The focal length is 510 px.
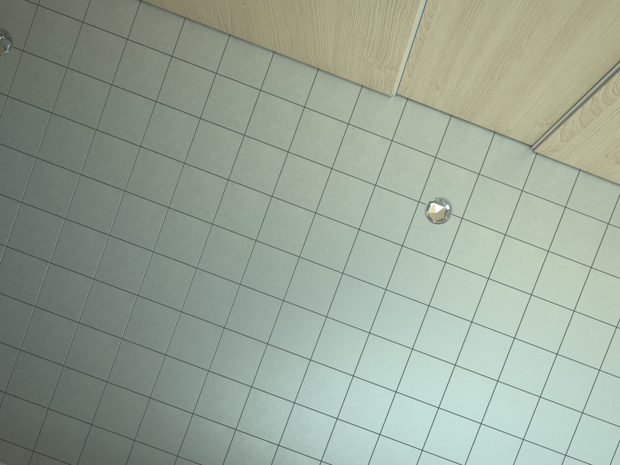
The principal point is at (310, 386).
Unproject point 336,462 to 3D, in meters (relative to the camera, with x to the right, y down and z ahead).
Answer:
(0.19, 0.54, 3.66)

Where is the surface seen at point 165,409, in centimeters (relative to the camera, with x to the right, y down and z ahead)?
(-102, 16, 363)

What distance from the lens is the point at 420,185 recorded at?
3.57 metres

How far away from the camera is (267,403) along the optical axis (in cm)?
363

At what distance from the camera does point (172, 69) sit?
3.53 meters

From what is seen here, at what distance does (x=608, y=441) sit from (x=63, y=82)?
4545mm

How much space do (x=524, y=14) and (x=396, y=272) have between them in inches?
61.3

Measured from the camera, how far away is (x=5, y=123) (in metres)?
3.54

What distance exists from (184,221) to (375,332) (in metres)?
1.54

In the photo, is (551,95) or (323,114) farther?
(323,114)

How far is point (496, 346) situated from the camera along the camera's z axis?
3.62 m

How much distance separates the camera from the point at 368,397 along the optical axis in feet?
11.9

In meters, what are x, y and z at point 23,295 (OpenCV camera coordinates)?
(-2.00, -0.63, 3.59)

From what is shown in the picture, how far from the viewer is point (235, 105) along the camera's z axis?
3539 millimetres

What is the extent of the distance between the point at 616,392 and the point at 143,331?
3363 millimetres

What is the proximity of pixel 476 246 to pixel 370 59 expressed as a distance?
1374mm

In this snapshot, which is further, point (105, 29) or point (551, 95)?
point (105, 29)

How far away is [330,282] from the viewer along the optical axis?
3596 mm

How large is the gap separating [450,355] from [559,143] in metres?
1.53

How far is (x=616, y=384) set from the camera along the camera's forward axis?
3635 millimetres
